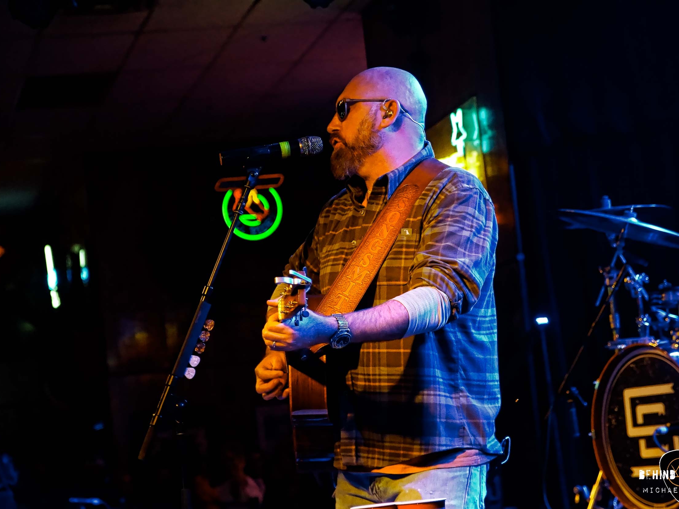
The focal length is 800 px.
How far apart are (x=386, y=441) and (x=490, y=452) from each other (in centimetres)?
29

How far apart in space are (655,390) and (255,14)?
4.63 meters

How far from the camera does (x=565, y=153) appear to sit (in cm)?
503

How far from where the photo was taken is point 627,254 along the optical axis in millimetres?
4783

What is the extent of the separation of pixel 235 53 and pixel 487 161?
3.53m

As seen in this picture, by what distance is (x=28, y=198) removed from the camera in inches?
541

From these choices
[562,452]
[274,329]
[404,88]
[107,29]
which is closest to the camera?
[274,329]

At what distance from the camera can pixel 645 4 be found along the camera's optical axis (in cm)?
483

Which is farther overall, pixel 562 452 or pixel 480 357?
pixel 562 452

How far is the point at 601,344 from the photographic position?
197 inches

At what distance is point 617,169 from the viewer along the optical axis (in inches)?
198

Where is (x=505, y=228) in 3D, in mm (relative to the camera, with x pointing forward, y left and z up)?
(5146, -1072, 166)

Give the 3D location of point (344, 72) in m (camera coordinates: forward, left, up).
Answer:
(8.64, -0.05, 1.98)

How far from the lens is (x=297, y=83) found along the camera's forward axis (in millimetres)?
8885

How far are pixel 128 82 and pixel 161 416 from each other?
663 centimetres

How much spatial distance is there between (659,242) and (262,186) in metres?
2.68

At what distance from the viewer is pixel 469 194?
2.24m

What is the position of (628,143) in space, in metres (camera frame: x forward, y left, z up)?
(4.95, -1.80, 0.70)

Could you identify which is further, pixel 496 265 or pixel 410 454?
pixel 496 265

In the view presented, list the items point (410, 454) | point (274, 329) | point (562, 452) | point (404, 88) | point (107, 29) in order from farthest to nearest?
point (107, 29) → point (562, 452) → point (404, 88) → point (410, 454) → point (274, 329)

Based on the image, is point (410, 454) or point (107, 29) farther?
point (107, 29)

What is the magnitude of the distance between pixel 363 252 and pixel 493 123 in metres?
3.03

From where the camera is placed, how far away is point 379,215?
241 cm
